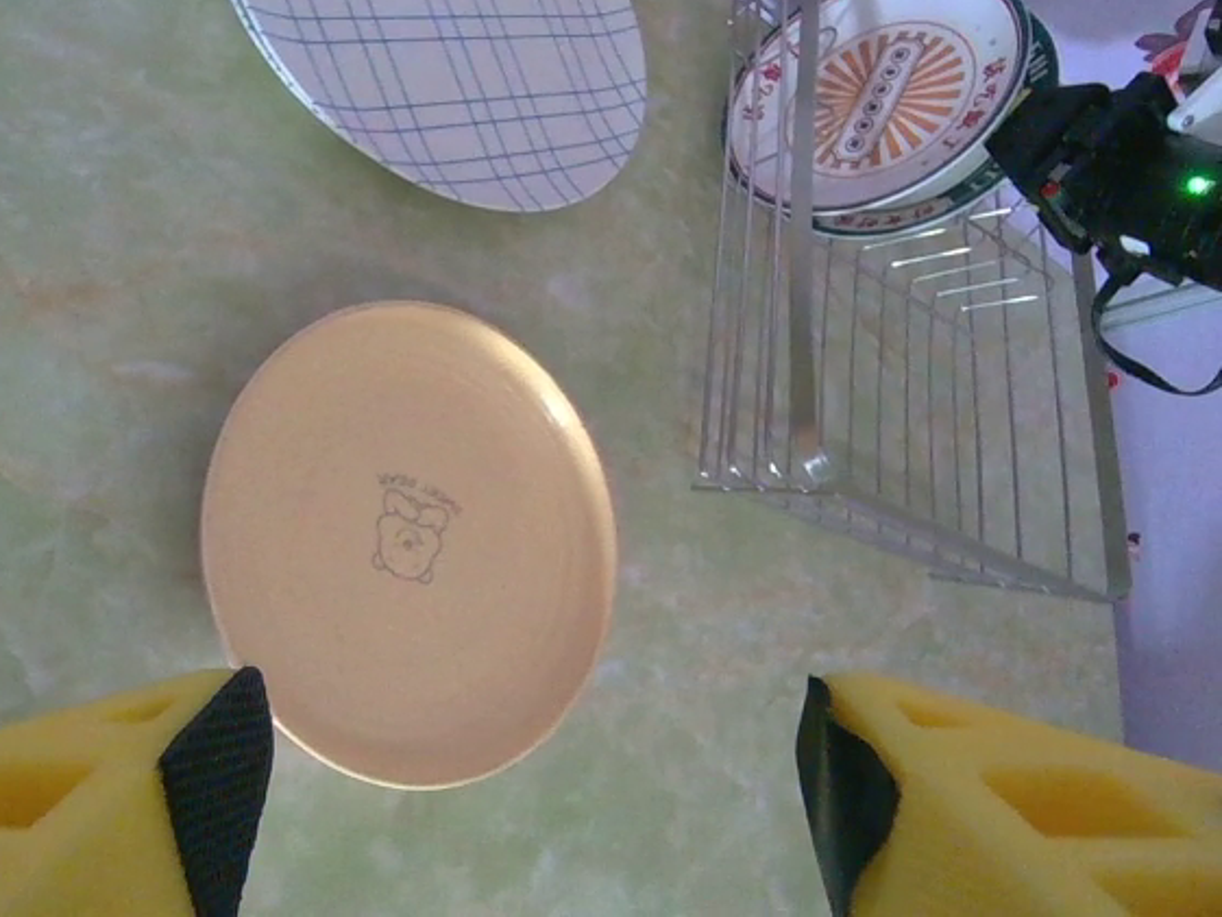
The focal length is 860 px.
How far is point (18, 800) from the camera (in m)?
0.071
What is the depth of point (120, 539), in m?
0.321
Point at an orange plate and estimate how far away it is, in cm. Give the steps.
Position in the image: (406, 536)
Endpoints: (408, 303), (408, 787)
Span in the image = 787 - 303 = 484 px
Real span ~ 19.6 cm
Depth = focal length * real span / span in the image = 860 * 19.6 / 484 = 34.8 cm
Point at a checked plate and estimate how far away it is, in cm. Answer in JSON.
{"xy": [430, 25], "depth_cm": 44.4}
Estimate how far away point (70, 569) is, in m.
0.309
